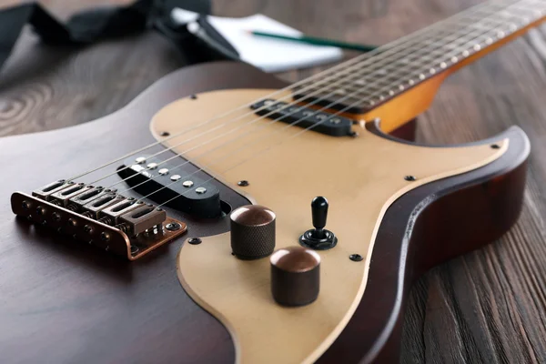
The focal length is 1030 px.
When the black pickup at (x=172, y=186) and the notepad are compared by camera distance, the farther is the notepad.
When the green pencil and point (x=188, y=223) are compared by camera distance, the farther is the green pencil.
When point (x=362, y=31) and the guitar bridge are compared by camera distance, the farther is point (x=362, y=31).
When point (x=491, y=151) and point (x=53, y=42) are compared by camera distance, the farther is point (x=53, y=42).
